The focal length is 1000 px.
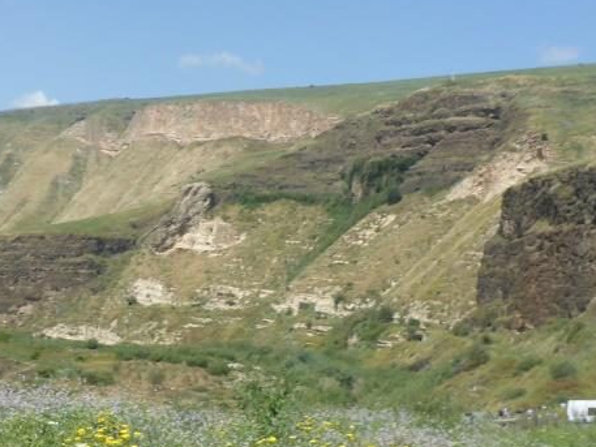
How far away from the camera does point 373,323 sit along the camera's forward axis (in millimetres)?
69420

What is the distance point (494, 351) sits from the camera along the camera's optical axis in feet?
169

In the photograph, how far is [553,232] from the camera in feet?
190

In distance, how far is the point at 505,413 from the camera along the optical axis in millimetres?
29343

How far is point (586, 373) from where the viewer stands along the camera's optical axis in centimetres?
3739

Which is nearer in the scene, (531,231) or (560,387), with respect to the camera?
(560,387)

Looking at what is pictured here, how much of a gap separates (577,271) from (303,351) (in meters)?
18.8

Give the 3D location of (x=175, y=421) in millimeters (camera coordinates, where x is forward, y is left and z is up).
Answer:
(10098, 1252, -2031)

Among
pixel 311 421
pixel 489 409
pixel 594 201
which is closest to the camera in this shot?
pixel 311 421

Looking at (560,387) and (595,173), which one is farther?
(595,173)

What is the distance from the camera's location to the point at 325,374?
46.5m

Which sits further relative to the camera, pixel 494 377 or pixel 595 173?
pixel 595 173

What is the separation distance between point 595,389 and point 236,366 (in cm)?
3204

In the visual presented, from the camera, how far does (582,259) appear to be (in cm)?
5502

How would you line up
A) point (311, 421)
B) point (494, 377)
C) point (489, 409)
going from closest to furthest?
point (311, 421), point (489, 409), point (494, 377)

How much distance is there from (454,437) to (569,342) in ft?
113

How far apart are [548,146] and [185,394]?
4427cm

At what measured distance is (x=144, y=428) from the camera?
905 cm

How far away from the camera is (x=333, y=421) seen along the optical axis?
11313 millimetres

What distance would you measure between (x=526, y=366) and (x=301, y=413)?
33.8 metres

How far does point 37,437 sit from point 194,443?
1404 mm

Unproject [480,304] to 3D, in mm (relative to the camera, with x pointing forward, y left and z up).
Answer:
(63434, -11056, -5020)

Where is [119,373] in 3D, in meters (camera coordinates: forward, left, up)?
(55.00, 9.99, -8.42)
